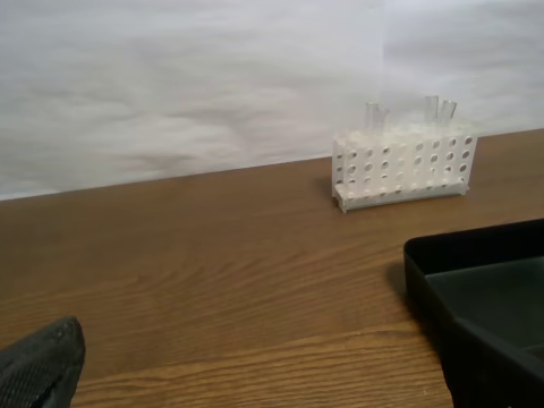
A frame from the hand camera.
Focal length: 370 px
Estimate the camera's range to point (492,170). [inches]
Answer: ~22.7 in.
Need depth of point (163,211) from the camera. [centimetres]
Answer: ~53.4 cm.
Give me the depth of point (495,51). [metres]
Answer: ~0.627 m.
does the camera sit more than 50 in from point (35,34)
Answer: No.
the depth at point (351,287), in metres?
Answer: ~0.367 m.
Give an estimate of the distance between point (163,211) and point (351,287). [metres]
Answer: ~0.300 m.
